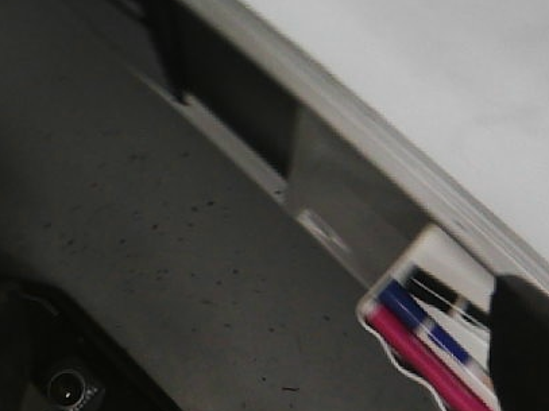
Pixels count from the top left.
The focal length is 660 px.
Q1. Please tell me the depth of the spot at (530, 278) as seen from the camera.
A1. 0.28 metres

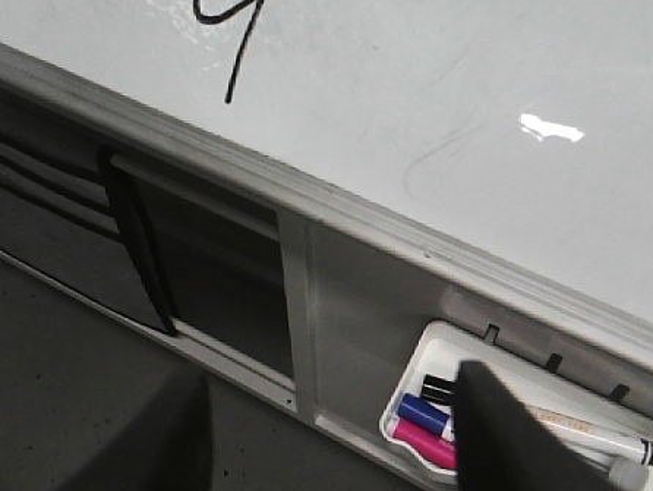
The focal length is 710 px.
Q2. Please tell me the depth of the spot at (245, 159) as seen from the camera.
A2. 0.36 metres

